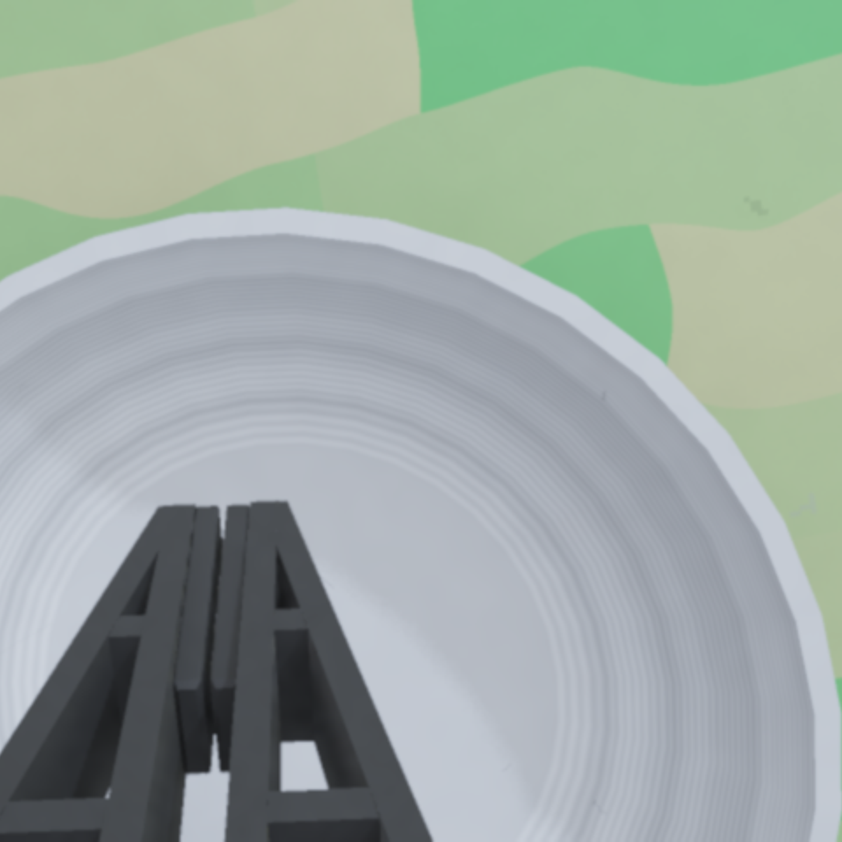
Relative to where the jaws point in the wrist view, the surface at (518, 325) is 0.8cm up.
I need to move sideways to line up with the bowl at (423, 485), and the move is 2.5cm right.
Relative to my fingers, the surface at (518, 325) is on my right.
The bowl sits 17.1cm from the camera.
